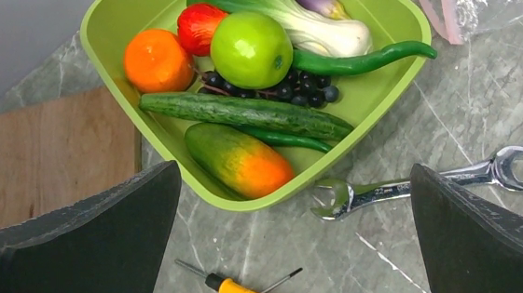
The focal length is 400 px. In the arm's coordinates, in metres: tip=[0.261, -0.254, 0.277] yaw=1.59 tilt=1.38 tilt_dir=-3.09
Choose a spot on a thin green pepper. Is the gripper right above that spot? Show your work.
Thin green pepper: at (309, 62)
Where the gripper would land: (350, 272)
Gap right in the image ≈ -0.030 m
Gap up in the image ≈ 0.200 m
Image right, in the arm's axes = (cos(yaw), sin(yaw)) = (cos(1.59), sin(1.59)) = (-0.019, 1.000)
Image up, in the arm's axes = (-sin(yaw), cos(yaw)) = (-1.000, -0.019)
Move = gap right × image right + gap up × image up = -0.030 × (-0.019, 1.000) + 0.200 × (-1.000, -0.019) = (-0.199, -0.034) m
Target = tip + move = (0.261, -0.254) + (-0.199, -0.034) = (0.062, -0.288) m
Distance to move = √((-0.199)² + (-0.034)²) = 0.202 m
Lined up (within 0.02 m)? 0.202 ≥ 0.02, so no
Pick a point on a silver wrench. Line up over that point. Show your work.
Silver wrench: at (490, 171)
Where the gripper would land: (350, 272)
Gap right in the image ≈ 0.140 m
Gap up in the image ≈ 0.090 m
Image right, in the arm's axes = (cos(yaw), sin(yaw)) = (cos(1.59), sin(1.59)) = (-0.019, 1.000)
Image up, in the arm's axes = (-sin(yaw), cos(yaw)) = (-1.000, -0.019)
Move = gap right × image right + gap up × image up = 0.140 × (-0.019, 1.000) + 0.090 × (-1.000, -0.019) = (-0.093, 0.138) m
Target = tip + move = (0.261, -0.254) + (-0.093, 0.138) = (0.168, -0.116) m
Distance to move = √((-0.093)² + 0.138²) = 0.166 m
Lined up before moving (within 0.02 m)? 0.166 ≥ 0.02, so no
